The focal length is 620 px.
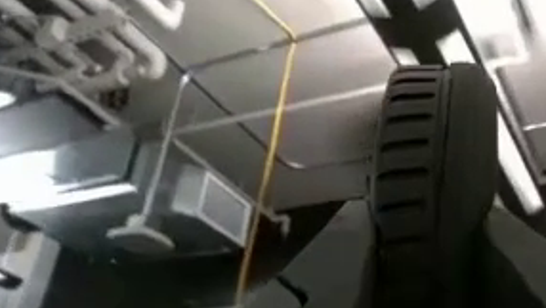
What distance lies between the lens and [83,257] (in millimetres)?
4790

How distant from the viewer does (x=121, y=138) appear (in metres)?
3.56

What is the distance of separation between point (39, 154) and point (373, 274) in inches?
152.16

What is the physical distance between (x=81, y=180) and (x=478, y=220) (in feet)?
12.76

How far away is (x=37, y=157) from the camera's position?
12.259 feet

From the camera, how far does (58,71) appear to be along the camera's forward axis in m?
3.09

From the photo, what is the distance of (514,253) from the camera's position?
0.08 metres

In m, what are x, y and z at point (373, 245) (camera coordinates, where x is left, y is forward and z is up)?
(-0.014, 0.086, -0.013)

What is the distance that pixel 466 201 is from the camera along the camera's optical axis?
0.307ft

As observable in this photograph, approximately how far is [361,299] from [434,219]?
0.03 meters

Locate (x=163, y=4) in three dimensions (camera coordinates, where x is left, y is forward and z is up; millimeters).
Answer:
(455, 2690, 634)

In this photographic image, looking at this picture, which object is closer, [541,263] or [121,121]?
[541,263]

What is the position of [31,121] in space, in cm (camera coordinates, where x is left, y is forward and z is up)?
(125.6, 347.4, 17.7)

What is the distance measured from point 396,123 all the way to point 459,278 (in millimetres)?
29

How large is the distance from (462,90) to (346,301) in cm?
5.1

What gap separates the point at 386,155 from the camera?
101 mm

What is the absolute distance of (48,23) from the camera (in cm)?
282.9

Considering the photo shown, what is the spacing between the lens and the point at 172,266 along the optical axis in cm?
438.0
